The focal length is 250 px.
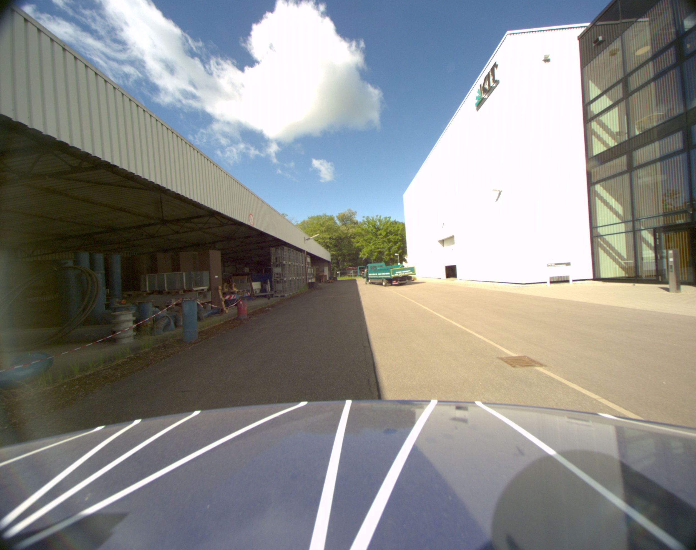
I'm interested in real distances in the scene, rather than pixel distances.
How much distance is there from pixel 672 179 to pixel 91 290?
2111cm

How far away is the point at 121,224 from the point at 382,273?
65.6 ft

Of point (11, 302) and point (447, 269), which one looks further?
point (447, 269)

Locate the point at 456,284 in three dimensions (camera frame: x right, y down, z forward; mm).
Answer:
(9106, 758, 21133)

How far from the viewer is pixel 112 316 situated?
22.7ft

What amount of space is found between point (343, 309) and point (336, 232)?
169 ft

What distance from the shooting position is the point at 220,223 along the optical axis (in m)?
16.3

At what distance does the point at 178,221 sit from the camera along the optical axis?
14089mm

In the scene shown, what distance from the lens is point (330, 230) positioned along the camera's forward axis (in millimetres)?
67041

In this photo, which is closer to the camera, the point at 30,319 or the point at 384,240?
the point at 30,319

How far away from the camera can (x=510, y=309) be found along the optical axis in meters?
9.03

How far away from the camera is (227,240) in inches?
873

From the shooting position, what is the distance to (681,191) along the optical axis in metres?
10.1

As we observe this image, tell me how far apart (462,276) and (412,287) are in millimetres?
4692

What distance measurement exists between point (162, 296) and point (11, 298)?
10.8 feet

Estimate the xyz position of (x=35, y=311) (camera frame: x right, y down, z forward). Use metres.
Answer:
(-11.72, 1.36, 9.53)

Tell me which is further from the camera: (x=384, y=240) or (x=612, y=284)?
(x=384, y=240)

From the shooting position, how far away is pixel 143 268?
1079cm

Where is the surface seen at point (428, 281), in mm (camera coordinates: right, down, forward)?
(8848, 715, 27786)

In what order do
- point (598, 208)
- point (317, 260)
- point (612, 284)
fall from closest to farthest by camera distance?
point (612, 284)
point (598, 208)
point (317, 260)

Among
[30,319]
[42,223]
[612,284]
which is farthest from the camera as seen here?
[612,284]

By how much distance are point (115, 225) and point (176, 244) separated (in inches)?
293

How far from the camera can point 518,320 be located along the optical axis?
24.6 feet
